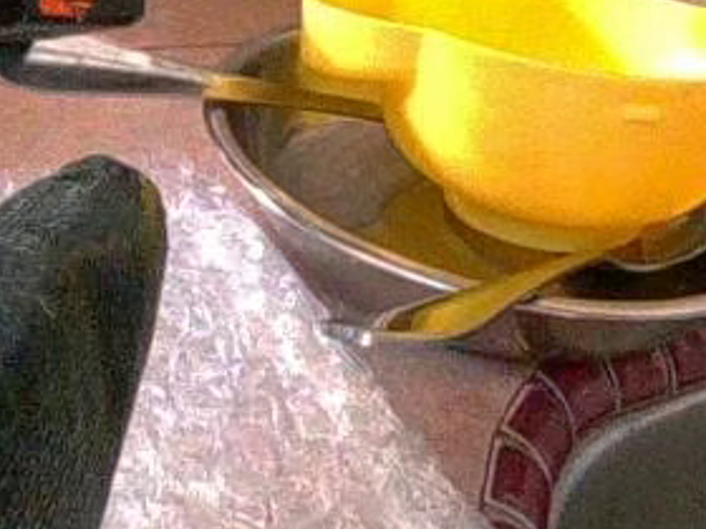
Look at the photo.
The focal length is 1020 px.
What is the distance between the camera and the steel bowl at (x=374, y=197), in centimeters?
Around 30.0 centimeters.
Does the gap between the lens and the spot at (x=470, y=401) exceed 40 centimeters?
Nope.
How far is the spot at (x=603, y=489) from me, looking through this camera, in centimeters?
It's 25.5 centimeters away.
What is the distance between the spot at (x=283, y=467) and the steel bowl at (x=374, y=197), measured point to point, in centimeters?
About 13.4 centimeters, straight-line.
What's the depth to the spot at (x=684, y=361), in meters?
Estimated at 0.264 meters.
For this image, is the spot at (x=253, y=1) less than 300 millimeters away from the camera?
Nope.
